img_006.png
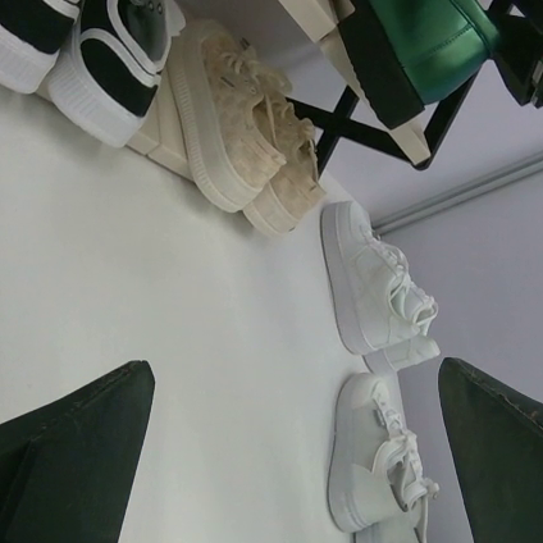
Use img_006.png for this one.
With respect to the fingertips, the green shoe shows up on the right side of the frame.
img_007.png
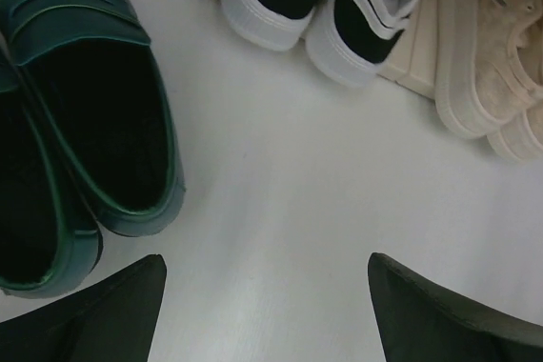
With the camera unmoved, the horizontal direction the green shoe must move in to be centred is right.
